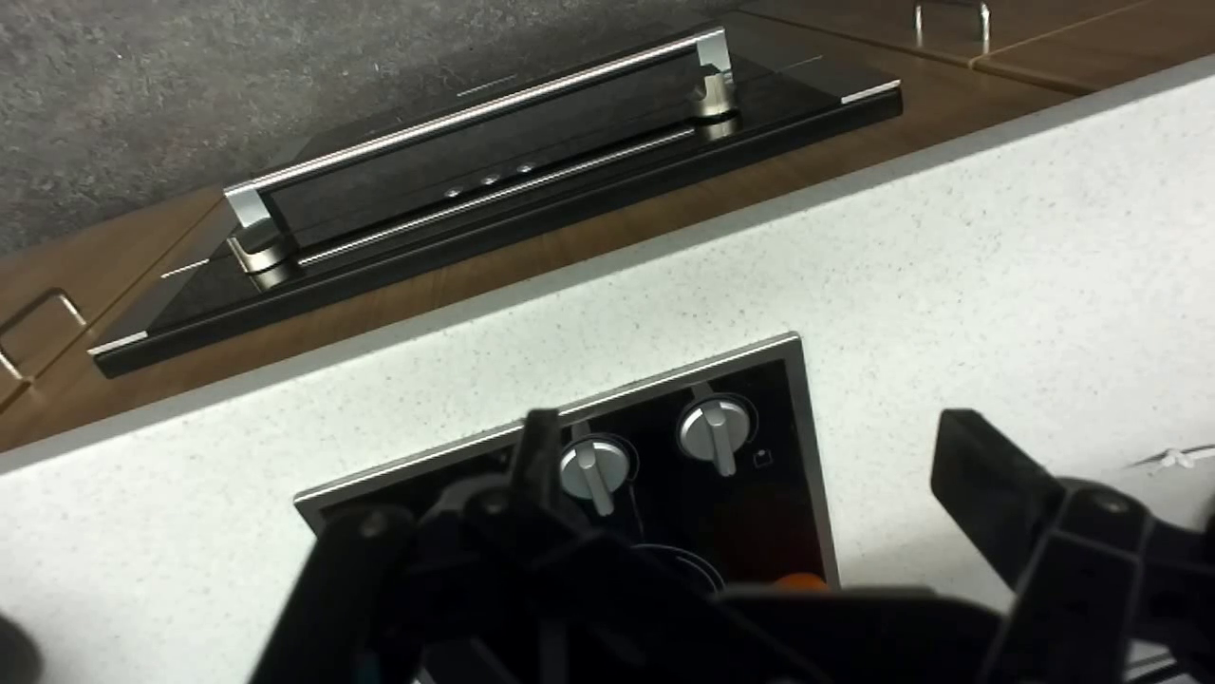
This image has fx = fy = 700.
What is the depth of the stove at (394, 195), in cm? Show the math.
Physical size ≈ 58.8 cm
Edge pixels: (161, 273), (820, 54)
Size in pixels = sqrt((820 - 161)^2 + (273 - 54)^2) = 694 px
Distance from the camera = focal length * physical size / size in pixels = 700 * 58.8 / 694 = 59.3 cm
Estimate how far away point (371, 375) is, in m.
0.365
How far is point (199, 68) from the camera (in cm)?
105.8
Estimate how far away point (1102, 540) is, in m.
0.104
